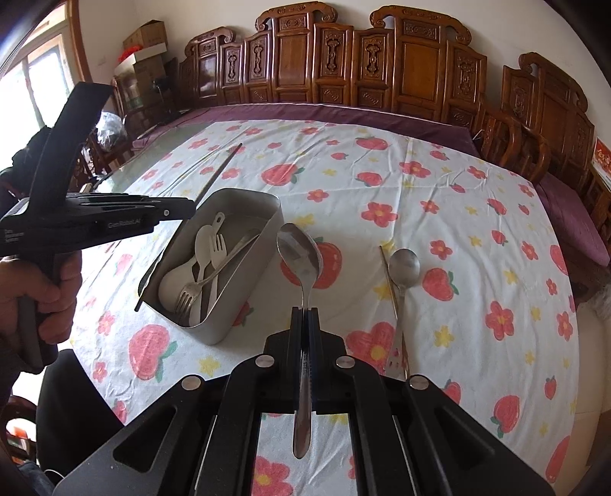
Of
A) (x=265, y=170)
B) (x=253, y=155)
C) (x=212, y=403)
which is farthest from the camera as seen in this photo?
(x=253, y=155)

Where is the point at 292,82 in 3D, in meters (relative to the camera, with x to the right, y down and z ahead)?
(-0.067, -1.020, 1.097)

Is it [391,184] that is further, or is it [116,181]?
[116,181]

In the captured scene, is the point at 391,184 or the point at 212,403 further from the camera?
the point at 391,184

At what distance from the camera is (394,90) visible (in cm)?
90.5

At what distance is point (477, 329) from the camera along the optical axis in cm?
22.2

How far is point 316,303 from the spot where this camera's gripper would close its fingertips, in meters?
0.143

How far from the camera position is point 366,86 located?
95.8 cm

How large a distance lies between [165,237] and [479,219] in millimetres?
561

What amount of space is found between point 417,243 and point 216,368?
12.23 inches

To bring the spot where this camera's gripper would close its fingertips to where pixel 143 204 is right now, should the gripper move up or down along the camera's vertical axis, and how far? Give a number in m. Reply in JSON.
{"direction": "up", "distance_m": 0.075}

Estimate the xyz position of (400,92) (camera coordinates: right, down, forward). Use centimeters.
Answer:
(48.8, -83.2, 90.0)

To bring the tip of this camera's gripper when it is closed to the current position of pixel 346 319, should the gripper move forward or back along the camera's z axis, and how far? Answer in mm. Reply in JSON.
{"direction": "forward", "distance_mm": 125}

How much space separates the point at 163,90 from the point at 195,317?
1867mm

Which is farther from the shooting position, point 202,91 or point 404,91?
point 202,91

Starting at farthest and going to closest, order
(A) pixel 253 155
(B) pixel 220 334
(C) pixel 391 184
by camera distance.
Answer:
(A) pixel 253 155
(C) pixel 391 184
(B) pixel 220 334

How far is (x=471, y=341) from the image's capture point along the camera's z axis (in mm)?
216

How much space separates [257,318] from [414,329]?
0.182m

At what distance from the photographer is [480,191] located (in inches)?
15.03

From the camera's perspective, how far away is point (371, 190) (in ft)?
1.281

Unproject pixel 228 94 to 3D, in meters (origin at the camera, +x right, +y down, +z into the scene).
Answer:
(-0.522, -1.137, 1.285)

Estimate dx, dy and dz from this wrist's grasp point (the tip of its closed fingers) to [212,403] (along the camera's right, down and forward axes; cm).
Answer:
(-3.2, 1.3, -6.6)

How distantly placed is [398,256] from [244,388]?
263mm

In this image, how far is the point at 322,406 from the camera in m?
0.065

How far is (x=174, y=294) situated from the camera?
0.268 m

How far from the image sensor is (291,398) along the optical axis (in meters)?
0.066

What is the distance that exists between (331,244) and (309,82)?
3.993ft
